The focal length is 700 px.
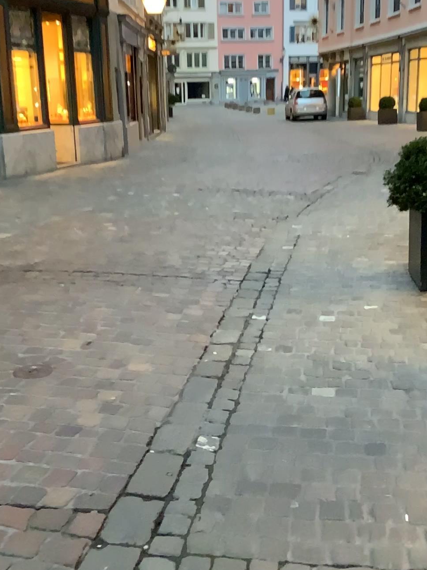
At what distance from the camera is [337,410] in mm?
2872

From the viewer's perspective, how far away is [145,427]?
2.78 meters

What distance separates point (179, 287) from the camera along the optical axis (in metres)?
4.56

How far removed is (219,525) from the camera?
2.15 meters

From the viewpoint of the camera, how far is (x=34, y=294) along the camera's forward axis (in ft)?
14.5

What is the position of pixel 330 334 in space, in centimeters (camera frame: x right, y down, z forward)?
(62, 26, 371)

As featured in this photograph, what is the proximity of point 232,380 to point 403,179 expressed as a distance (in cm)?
204

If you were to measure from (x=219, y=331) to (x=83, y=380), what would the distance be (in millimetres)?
913

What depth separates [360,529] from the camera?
210cm

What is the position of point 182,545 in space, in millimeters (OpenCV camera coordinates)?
(-89, 749, 2068)

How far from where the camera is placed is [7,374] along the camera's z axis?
3.22m

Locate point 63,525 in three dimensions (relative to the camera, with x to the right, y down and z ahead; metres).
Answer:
(-0.45, 0.72, 2.15)

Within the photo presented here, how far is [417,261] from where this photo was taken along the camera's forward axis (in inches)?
177

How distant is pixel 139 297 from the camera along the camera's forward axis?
4.35 metres
